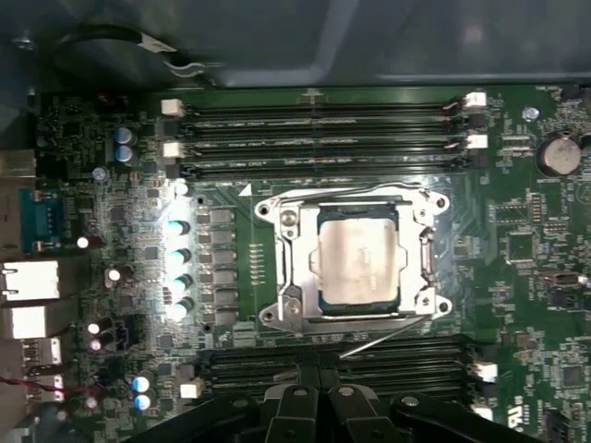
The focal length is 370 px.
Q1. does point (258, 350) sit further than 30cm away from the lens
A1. no

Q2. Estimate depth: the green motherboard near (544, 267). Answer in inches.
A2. 8.0in

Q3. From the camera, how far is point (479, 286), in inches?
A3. 7.9in

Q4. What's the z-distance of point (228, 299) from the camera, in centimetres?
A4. 18.5cm

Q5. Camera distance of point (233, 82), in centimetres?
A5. 18.8cm

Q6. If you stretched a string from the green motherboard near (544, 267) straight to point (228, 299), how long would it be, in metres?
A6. 0.174m

